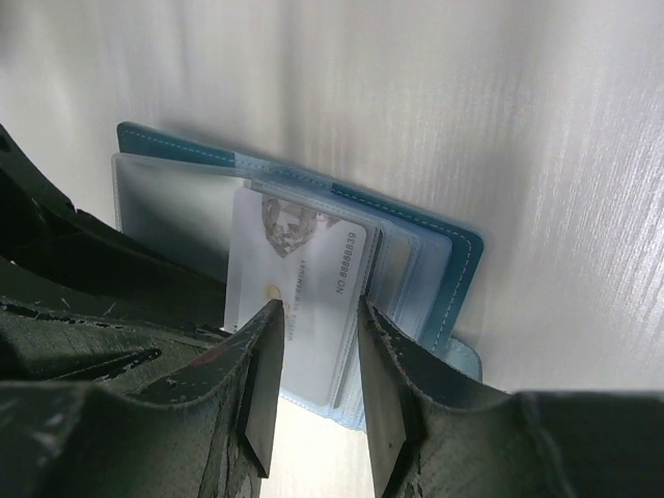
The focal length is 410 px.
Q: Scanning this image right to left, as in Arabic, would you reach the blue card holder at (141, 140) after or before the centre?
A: after
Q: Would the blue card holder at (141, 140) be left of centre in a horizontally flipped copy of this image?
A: no
